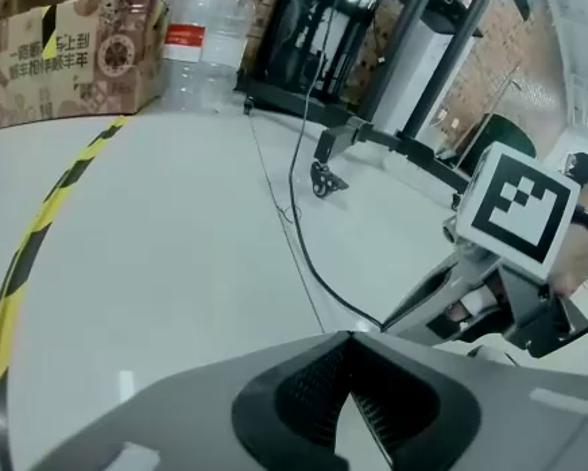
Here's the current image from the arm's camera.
Estimate the camera's range to the spot at pixel column 174, row 207. Roughly is fine. Spell it out.
Answer: Twenty-nine centimetres.
the depth at the spot at pixel column 305, row 172? Roughly is fine. Spell it out.
Answer: Forty-six centimetres.
Does the spot at pixel column 368, row 246 appear deeper in the image than the spot at pixel column 417, row 147?
Answer: No.
The spot at pixel column 515, row 188 is how far from the camera? Roughly is fine. Spell it out.
Answer: Seven centimetres.
How far are the spot at pixel column 368, row 246 and the spot at pixel column 502, row 153 from each other? Roughly is fine. Spell it out.
Answer: Twenty-six centimetres.
How far is the spot at pixel column 502, row 153 from me, looking through this camera? Roughly is fine. Spell it out.
Answer: Eight centimetres.
